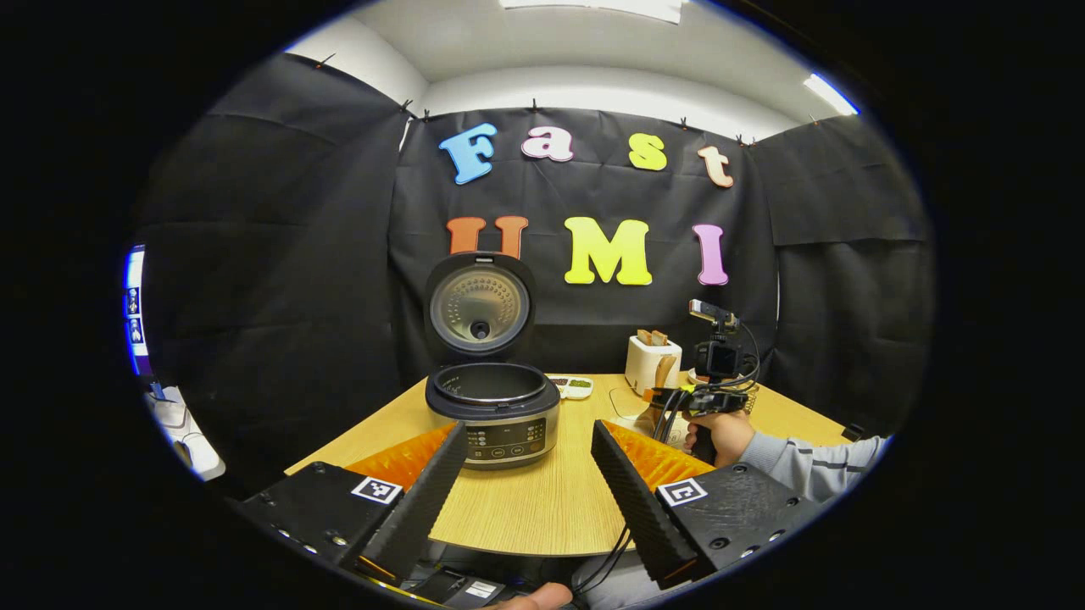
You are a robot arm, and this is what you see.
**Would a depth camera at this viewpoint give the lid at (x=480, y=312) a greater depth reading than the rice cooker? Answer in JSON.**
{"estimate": "yes"}

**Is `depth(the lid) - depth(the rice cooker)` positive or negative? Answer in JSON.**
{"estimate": "positive"}

